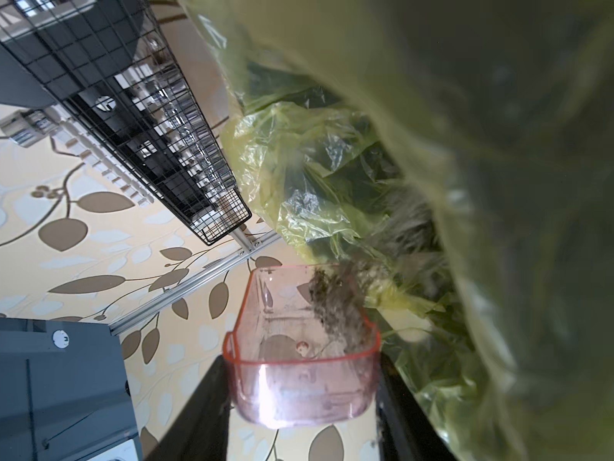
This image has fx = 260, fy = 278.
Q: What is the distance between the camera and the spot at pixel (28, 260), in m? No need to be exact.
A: Maybe 0.54 meters.
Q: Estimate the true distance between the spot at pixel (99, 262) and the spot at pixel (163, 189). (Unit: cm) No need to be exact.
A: Close to 50 centimeters.
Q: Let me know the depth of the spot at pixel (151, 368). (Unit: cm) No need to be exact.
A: Maybe 91 centimeters.
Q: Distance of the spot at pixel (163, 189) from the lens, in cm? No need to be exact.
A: Around 32 centimeters.
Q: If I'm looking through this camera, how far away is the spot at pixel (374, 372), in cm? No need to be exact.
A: Roughly 9 centimeters from the viewpoint.
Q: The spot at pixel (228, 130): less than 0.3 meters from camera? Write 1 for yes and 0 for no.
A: 1
